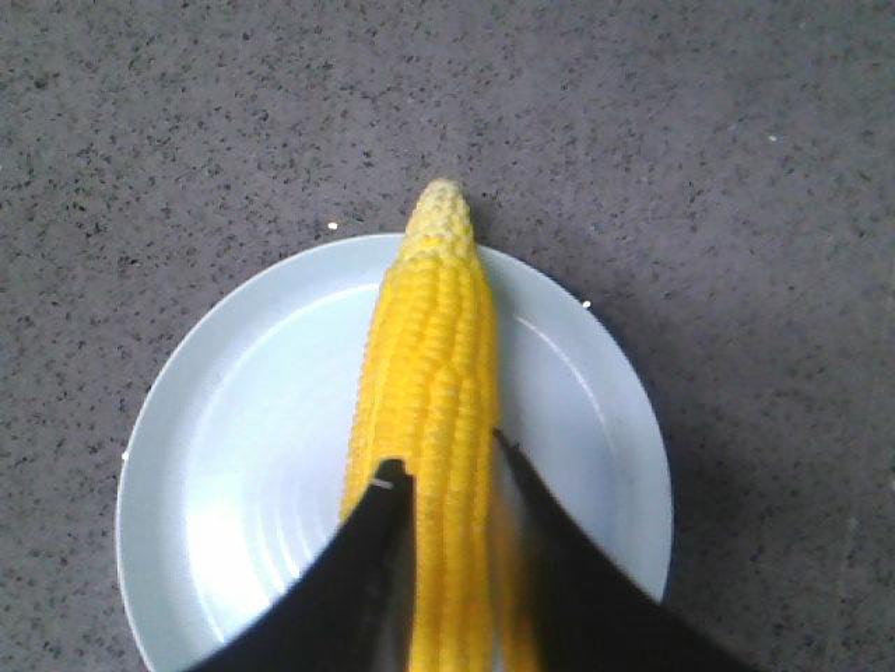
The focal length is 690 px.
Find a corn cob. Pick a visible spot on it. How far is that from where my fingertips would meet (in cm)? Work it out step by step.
Where the fingertips would meet: pixel (460, 509), depth ≈ 11.7 cm
Corn cob: pixel (427, 399), depth ≈ 20.7 cm
Forward = object depth − fingertip depth = 20.7 − 11.7 = 9.0 cm
Right of the fingertips ≈ -0.8 cm
Down from the fingertips ≈ -0.8 cm
Distance = √(forward² + right² + down²) = √(9.0² + (-0.8)² + (-0.8)²) = 9.1 cm
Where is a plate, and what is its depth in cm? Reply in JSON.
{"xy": [231, 486], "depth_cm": 25.2}
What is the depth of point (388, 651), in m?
0.08
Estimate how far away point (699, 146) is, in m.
0.28
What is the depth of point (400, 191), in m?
0.28
